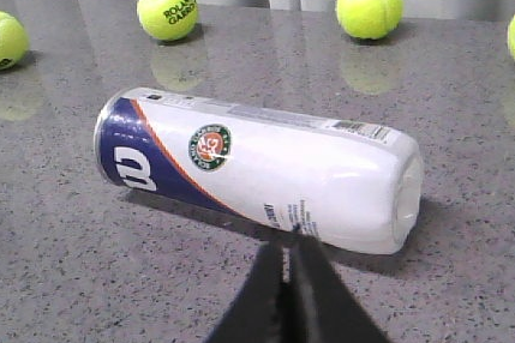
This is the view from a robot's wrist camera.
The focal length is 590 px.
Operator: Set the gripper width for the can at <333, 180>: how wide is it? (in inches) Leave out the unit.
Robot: 2.6
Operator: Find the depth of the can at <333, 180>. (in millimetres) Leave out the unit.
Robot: 314
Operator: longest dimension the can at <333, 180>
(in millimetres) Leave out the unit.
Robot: 212
